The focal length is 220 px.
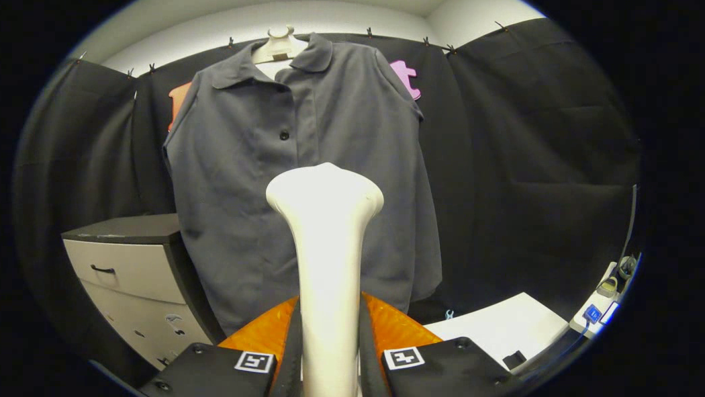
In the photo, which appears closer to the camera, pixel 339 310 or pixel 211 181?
pixel 339 310

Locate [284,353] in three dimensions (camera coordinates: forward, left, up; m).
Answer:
(0.066, 0.026, -0.073)

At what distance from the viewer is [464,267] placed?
108.5 centimetres

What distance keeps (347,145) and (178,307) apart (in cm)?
49.9

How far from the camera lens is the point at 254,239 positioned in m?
0.316

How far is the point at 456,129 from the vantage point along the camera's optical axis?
1.024 m

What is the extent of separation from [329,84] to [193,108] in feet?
0.848

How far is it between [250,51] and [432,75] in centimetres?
103.8

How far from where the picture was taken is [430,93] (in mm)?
993

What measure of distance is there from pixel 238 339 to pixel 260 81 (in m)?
0.396

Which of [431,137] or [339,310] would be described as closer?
[339,310]

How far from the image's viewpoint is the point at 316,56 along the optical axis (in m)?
0.322

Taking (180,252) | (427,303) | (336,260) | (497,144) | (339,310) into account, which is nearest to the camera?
(339,310)

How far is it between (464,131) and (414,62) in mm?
520

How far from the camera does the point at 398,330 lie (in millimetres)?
87

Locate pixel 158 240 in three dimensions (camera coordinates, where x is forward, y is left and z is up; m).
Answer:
(0.271, 0.343, -0.082)

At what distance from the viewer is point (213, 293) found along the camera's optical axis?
0.968ft

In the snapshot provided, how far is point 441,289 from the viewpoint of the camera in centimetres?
105.4

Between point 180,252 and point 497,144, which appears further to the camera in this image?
point 497,144

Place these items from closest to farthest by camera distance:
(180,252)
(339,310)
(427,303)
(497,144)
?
(339,310) < (180,252) < (497,144) < (427,303)

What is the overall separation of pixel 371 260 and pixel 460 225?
91.5cm

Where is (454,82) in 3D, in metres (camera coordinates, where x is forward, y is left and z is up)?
(0.998, -0.610, 0.766)

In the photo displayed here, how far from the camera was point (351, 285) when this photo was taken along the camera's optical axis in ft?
0.378
